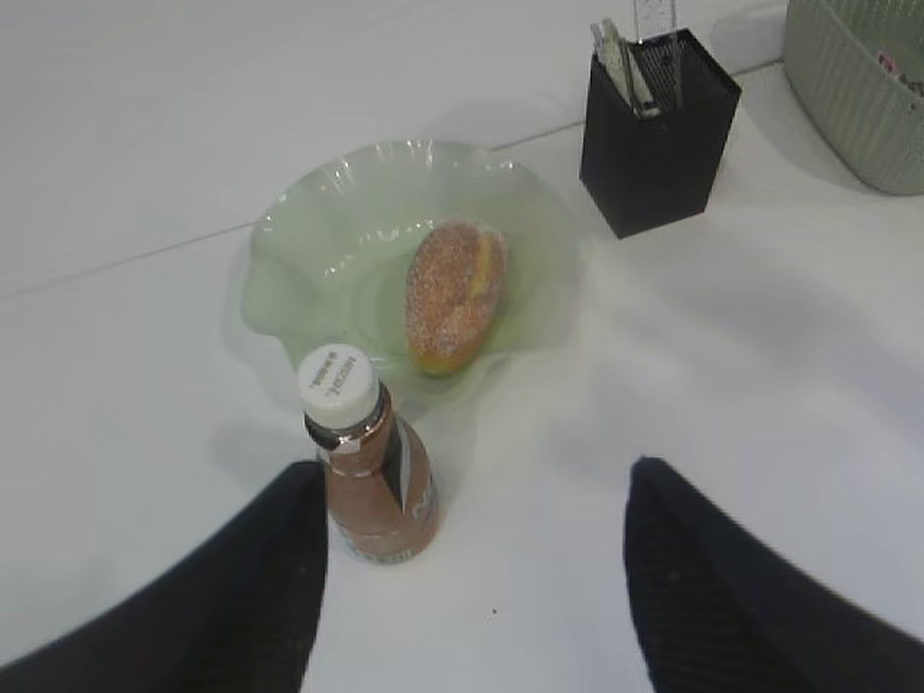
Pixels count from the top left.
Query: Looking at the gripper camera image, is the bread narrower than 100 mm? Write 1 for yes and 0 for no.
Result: 1
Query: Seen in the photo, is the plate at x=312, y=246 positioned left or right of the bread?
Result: left
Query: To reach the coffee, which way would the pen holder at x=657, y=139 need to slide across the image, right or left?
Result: left
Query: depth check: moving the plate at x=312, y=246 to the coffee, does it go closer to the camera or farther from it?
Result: closer
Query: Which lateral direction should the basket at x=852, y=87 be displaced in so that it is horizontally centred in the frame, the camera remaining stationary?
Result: left
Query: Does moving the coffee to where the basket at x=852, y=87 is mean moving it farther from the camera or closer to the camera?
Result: farther
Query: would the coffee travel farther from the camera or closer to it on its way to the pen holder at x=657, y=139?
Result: farther
